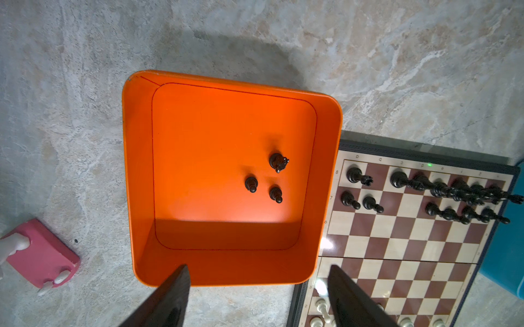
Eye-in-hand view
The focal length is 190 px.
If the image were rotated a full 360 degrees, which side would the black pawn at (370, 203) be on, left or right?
Right
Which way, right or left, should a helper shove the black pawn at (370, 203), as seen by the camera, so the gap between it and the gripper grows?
Right
